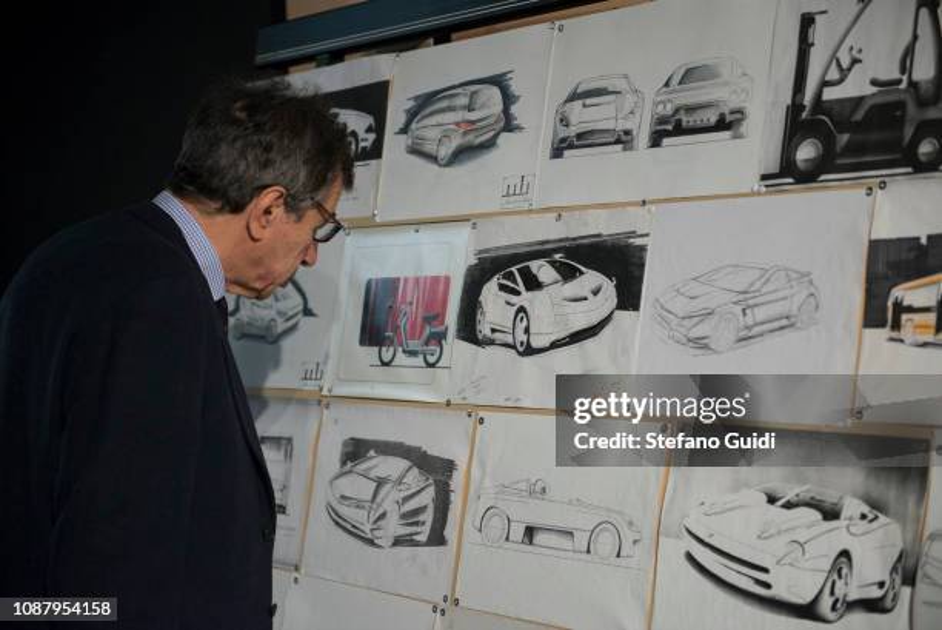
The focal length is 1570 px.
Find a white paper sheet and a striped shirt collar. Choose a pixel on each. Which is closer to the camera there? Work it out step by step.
White paper sheet: at (754, 285), depth ≈ 197.1 cm
Striped shirt collar: at (196, 242), depth ≈ 175.2 cm
Compare the depths: 175.2 < 197.1
Answer: striped shirt collar
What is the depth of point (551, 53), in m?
2.25
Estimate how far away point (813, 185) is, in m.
1.94
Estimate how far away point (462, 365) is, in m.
2.27
